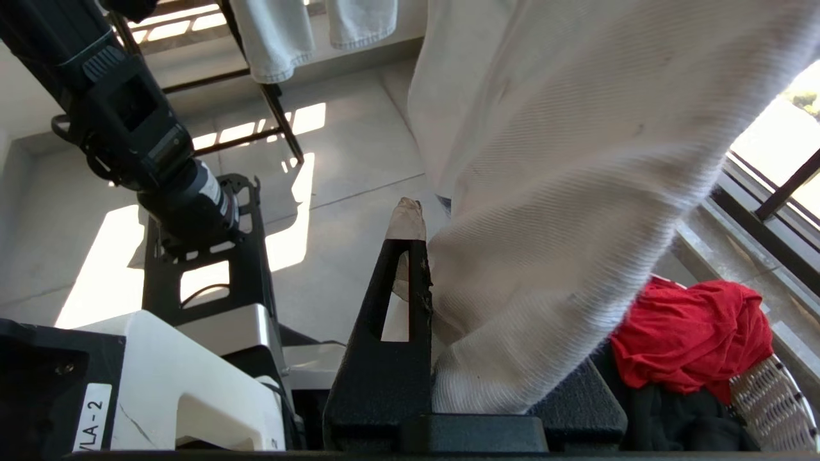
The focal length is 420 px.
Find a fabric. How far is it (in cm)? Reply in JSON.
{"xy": [679, 421], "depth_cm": 53.5}
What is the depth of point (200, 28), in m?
1.226
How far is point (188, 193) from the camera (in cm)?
49.0
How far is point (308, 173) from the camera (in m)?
1.231
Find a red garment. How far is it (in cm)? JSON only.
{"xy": [693, 335], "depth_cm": 54.8}
